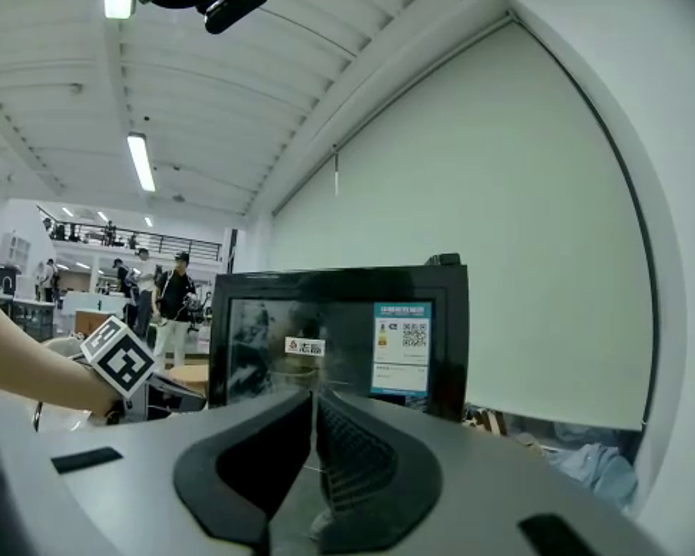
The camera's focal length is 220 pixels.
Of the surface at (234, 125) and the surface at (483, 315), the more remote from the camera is the surface at (234, 125).
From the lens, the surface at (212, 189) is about 2.96 meters away.
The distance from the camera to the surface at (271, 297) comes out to 0.30 meters.
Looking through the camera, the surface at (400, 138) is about 1.31 meters away.
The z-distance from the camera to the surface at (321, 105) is 1.71 meters.
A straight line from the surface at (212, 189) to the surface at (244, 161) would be 0.97 meters long.
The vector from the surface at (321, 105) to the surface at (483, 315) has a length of 2.12 meters.
